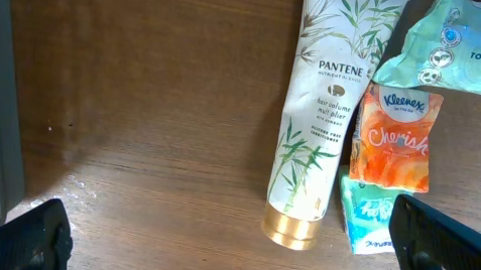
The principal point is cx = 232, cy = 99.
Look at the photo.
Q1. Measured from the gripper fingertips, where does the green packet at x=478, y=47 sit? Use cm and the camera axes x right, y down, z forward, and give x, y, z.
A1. (16.0, -6.7, 11.4)

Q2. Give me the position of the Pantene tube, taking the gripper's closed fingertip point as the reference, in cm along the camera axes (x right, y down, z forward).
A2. (8.8, -10.0, 13.9)

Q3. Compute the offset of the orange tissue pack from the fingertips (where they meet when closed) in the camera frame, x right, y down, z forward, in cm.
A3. (12.2, -2.4, 14.3)

